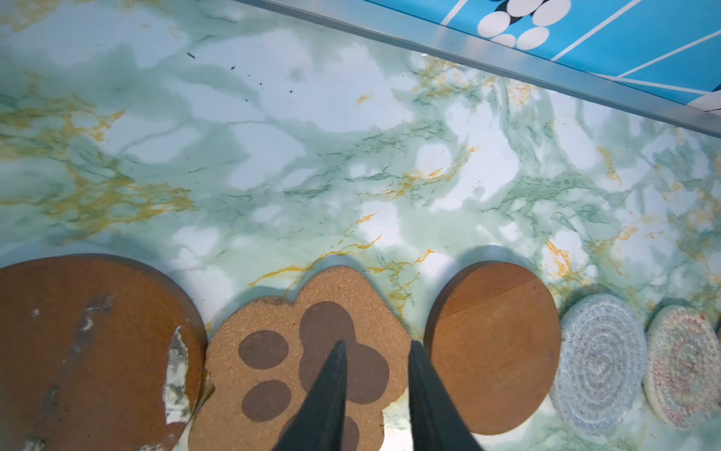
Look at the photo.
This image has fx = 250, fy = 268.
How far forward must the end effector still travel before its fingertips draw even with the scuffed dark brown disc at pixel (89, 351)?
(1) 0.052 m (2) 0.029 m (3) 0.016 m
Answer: 3
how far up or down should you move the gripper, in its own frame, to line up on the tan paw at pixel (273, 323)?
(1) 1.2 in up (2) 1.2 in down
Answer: 2
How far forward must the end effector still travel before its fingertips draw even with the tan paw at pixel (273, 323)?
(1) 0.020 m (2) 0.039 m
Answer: 2
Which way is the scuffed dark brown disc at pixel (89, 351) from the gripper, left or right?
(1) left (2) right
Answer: 1
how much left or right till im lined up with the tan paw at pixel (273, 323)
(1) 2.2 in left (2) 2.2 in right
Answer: 1
